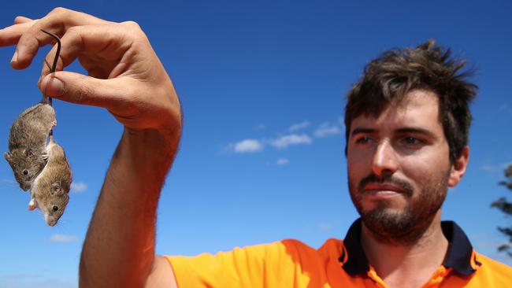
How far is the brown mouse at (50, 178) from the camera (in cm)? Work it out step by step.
Edge pixels: (58, 143), (31, 210)
True span ≈ 6.9 cm
Apparent span = √((58 - 31)² + (210 - 143)²) = 72 px
Focal length ≈ 760 px
Distance = focal length · true span / apparent span = 760 · 6.9 / 72 = 72.8 cm
